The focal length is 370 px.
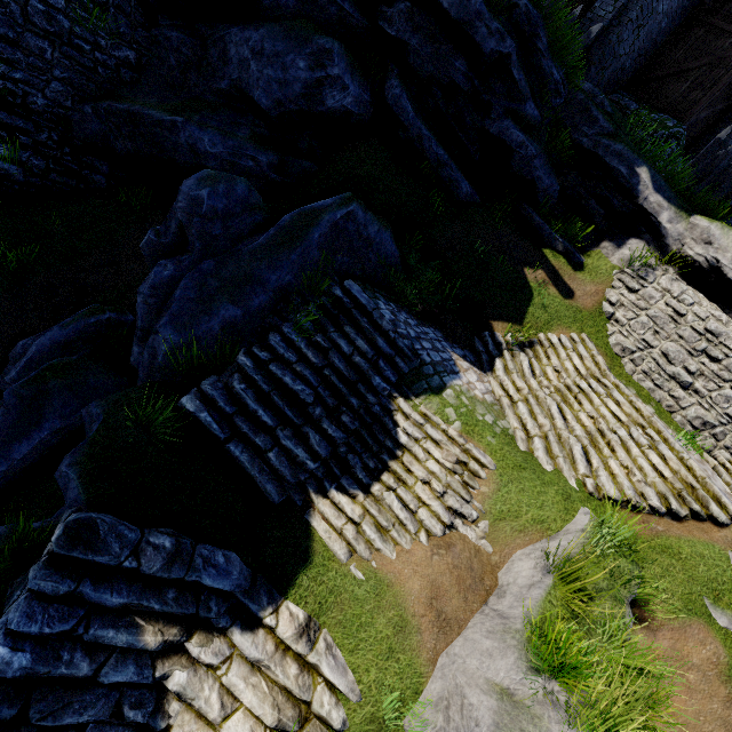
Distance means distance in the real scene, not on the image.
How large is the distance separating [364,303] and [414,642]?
558 cm

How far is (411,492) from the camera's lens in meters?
6.12

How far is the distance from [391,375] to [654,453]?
5.55 m

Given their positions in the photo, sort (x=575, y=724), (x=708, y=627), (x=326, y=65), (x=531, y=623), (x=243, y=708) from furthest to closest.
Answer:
(x=326, y=65) > (x=708, y=627) > (x=531, y=623) > (x=243, y=708) > (x=575, y=724)

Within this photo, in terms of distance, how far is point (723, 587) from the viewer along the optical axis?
5.56 metres

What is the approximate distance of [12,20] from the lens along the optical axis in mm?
7469

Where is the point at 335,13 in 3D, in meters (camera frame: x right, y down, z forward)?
(-0.70, -8.20, 8.51)

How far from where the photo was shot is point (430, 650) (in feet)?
15.6

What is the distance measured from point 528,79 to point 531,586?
11.6 metres

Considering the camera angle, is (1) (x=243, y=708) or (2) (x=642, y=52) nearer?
(1) (x=243, y=708)

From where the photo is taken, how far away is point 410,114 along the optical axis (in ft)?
31.0

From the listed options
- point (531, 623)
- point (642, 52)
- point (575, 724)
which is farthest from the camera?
point (642, 52)

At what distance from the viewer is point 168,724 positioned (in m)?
4.02

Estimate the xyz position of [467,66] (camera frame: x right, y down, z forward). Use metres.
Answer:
(2.46, -7.26, 8.88)

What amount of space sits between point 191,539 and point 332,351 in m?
3.65

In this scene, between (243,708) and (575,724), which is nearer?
(575,724)

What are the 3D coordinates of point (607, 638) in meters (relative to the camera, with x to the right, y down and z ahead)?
(3.09, 3.48, 4.67)

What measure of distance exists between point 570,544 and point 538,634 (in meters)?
1.56

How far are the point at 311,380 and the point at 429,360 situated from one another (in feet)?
8.68

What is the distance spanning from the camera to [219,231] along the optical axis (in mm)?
6816

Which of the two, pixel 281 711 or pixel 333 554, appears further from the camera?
pixel 333 554

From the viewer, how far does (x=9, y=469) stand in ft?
21.3

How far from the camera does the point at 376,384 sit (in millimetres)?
6938
